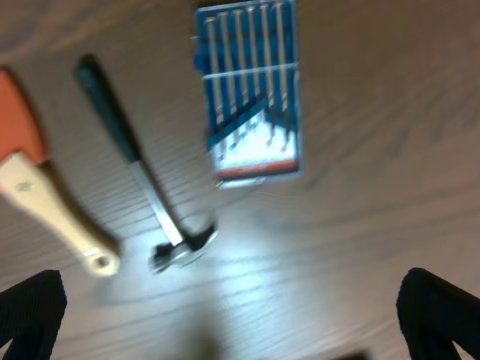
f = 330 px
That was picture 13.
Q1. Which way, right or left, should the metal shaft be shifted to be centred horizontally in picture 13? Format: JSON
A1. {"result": "right"}

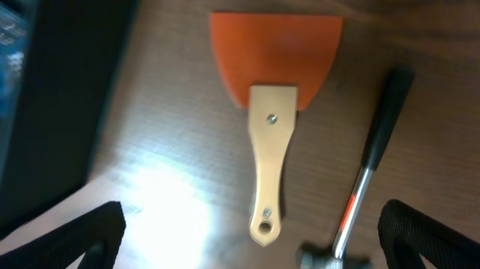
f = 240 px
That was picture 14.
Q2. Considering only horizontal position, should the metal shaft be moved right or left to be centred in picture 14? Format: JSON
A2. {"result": "left"}

